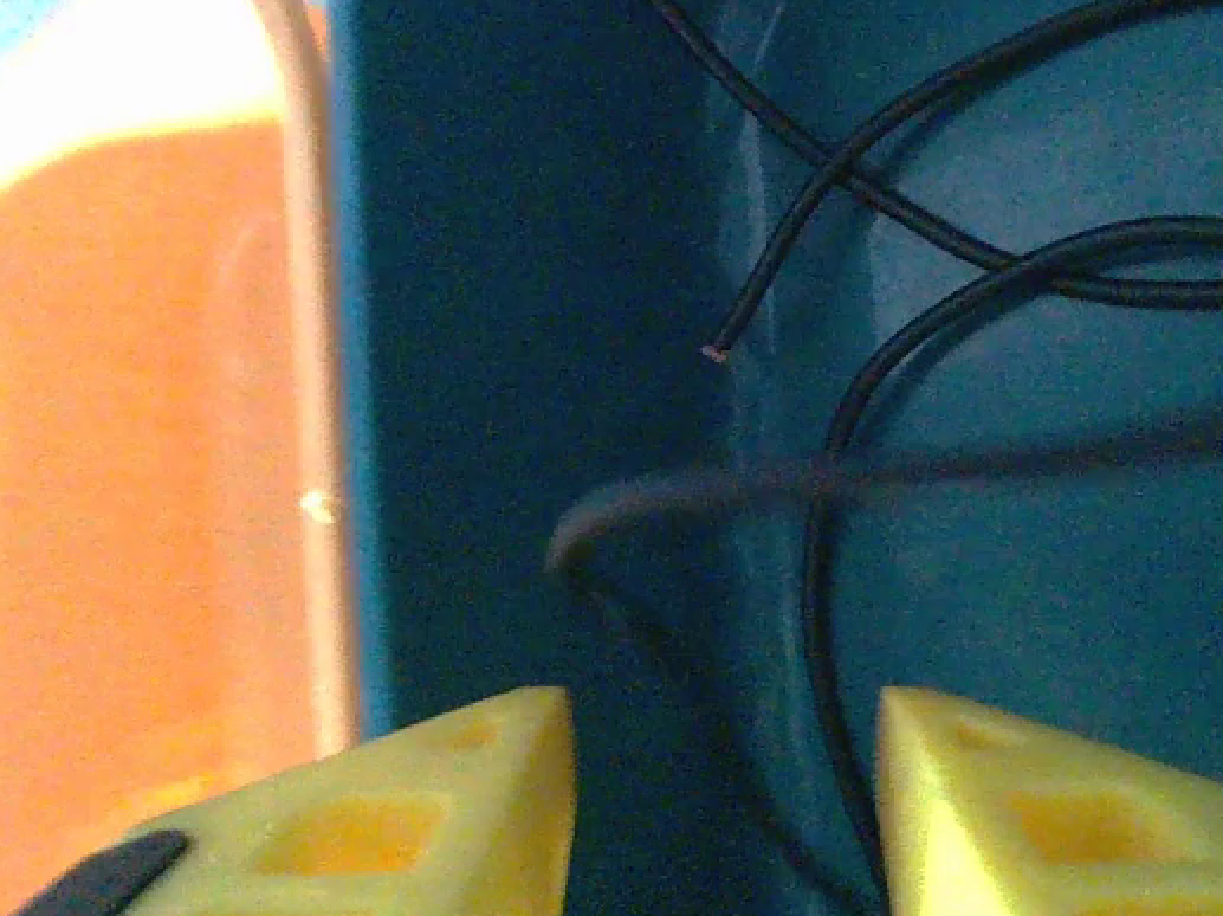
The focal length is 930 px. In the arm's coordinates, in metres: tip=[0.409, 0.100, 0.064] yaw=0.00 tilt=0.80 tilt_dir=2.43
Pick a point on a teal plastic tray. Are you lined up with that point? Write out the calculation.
Teal plastic tray: at (559, 202)
Spot straight below the gripper: (939, 640)
Offset right in the picture ≈ -0.037 m
Offset up in the picture ≈ 0.062 m
Picture right, in the arm's axes = (cos(yaw), sin(yaw)) = (cos(0.00), sin(0.00)) = (1.000, 0.000)
Picture up, in the arm's axes = (-sin(yaw), cos(yaw)) = (0.000, 1.000)
Move = offset right × picture right + offset up × picture up = -0.037 × (1.000, 0.000) + 0.062 × (0.000, 1.000) = (-0.037, 0.062) m
Target = tip + move = (0.409, 0.100) + (-0.037, 0.062) = (0.372, 0.162) m
Length of the move = √((-0.037)² + 0.062²) = 0.072 m
Lined up (within 0.02 m)? 0.072 ≥ 0.02, so no
